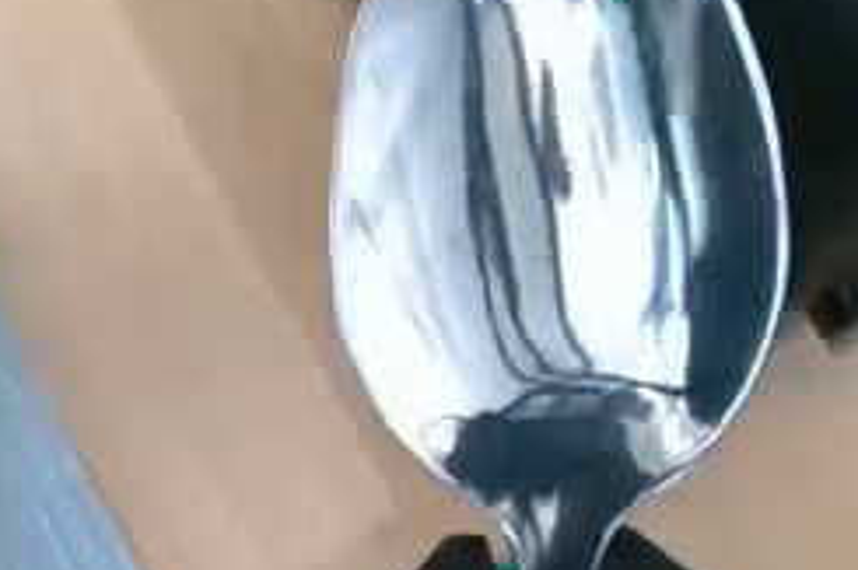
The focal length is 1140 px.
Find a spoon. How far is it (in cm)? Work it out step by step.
Location: (558, 218)
Edge pixels: (376, 402), (740, 402)
Apparent span = 740 - 376 = 364 px
Real span ≈ 3.3 cm
Depth = focal length × real span / apparent span = 1140 × 3.3 / 364 = 10.3 cm
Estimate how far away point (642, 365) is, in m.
0.102
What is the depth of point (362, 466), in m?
0.359
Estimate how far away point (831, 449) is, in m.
0.399
